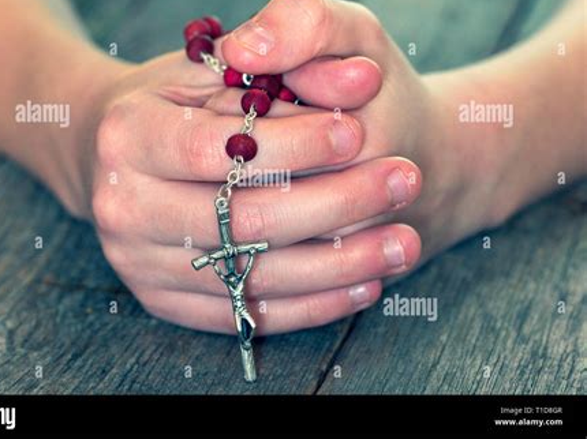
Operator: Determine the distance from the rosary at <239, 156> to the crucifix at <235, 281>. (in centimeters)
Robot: 3.1
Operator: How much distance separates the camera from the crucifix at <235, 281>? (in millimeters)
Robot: 396
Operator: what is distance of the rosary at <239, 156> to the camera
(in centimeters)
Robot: 39.0
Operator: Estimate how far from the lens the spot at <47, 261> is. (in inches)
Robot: 17.5
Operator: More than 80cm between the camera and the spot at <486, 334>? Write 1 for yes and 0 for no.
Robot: 0
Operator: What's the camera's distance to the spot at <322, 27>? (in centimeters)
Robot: 39.9
